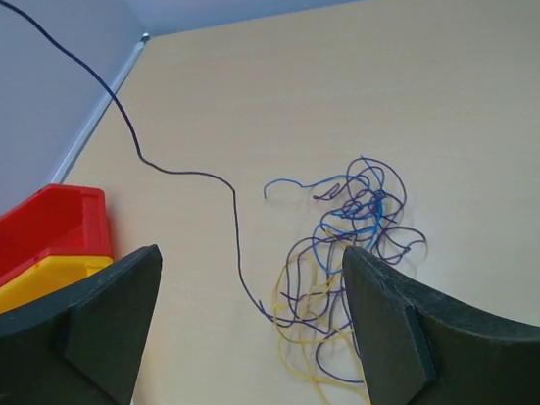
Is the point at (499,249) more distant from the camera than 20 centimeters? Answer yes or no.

yes

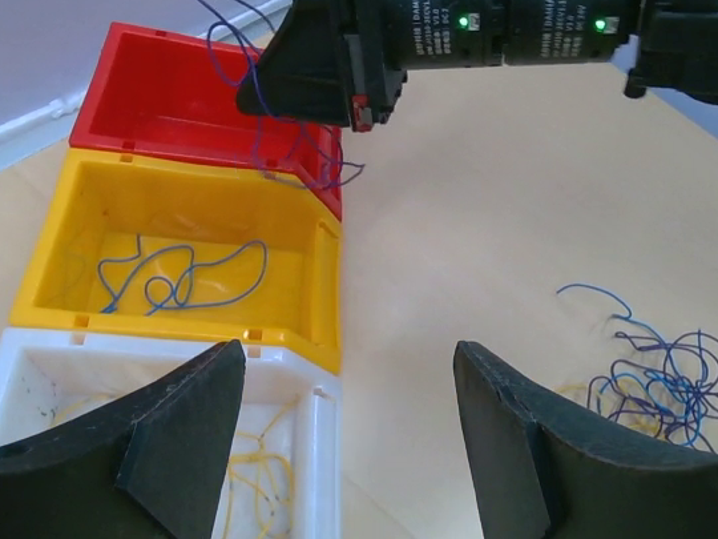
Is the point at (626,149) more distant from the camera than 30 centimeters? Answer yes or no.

yes

